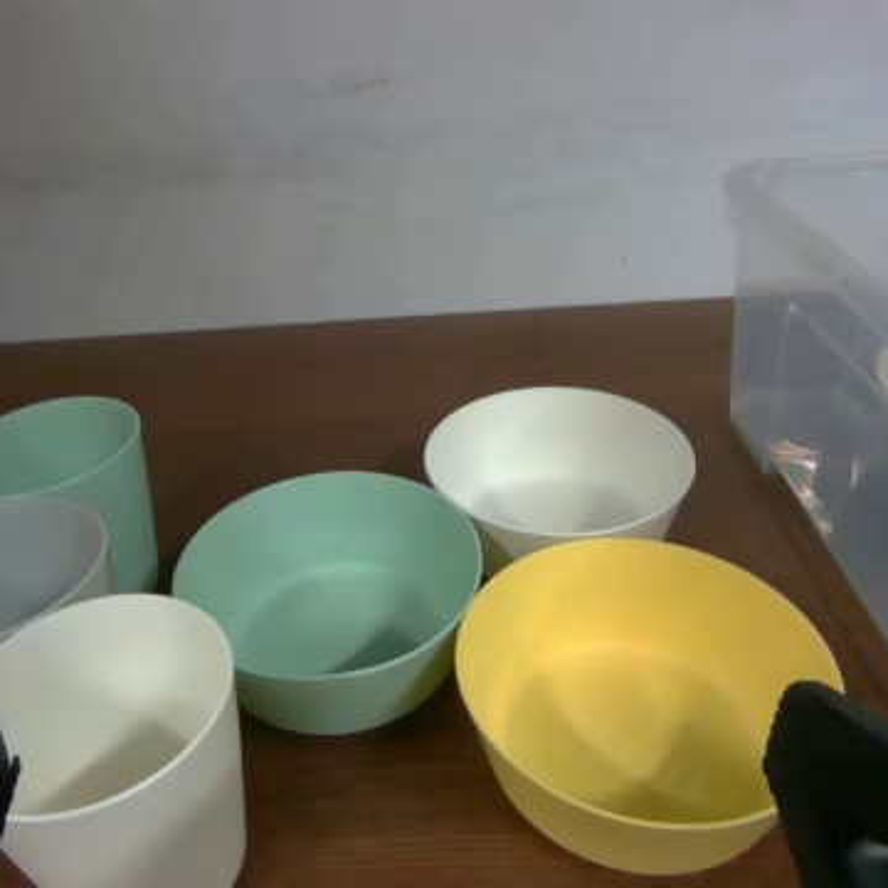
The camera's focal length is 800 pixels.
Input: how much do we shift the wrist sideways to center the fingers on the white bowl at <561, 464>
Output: 85 mm to the right to line up with the white bowl at <561, 464>.
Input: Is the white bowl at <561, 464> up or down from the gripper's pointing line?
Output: In gripper coordinates, pointing straight at the white bowl at <561, 464> requires the gripper to move down.
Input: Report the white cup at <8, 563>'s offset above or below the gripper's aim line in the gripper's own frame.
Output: In gripper coordinates, the vertical correction needed to align with the white cup at <8, 563> is 99 mm down.
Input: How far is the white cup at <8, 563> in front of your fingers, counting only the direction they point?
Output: Around 178 mm to go.
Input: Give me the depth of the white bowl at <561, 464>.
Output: 417 mm.
